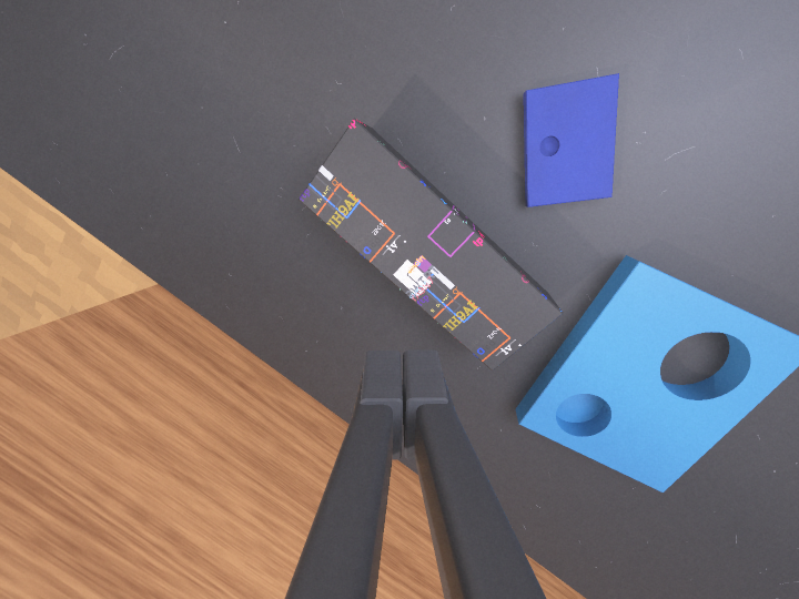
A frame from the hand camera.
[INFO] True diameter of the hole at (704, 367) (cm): 4.8 centimetres
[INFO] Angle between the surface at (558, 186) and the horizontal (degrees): 0 deg
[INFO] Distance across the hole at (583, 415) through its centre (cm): 3.6 centimetres
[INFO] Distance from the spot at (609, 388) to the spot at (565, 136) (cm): 16.1 centimetres
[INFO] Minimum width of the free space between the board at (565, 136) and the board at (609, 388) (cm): 3.9 centimetres
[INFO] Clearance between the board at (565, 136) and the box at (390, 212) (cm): 2.9 centimetres
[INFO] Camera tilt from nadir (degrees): 22 deg
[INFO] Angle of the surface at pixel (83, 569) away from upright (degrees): 0 deg
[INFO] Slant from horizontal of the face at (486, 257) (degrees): 0 deg
